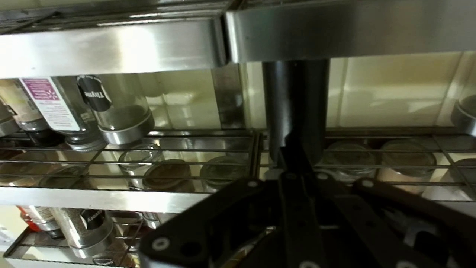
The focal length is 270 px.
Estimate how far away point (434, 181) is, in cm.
21.5
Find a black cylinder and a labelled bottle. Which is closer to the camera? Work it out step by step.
Black cylinder: at (296, 78), depth ≈ 14.5 cm
Labelled bottle: at (111, 91), depth ≈ 20.8 cm
Compare the depths: 14.5 < 20.8
Closer to the camera: black cylinder
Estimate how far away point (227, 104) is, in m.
0.26
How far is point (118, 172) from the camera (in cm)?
24.2
